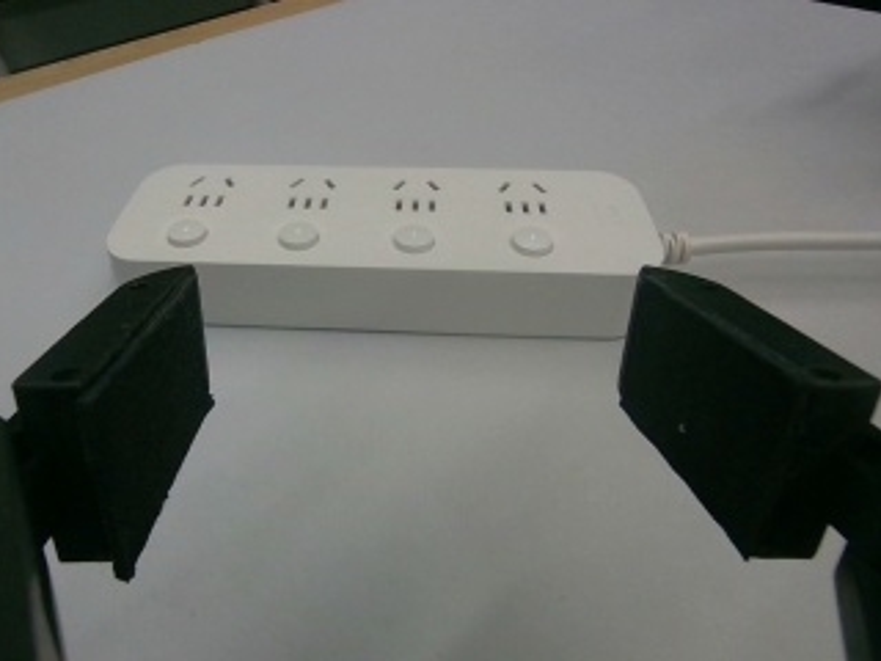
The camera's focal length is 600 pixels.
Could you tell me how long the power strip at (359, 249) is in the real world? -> around 197 millimeters
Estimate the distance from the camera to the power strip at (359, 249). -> around 212 millimeters
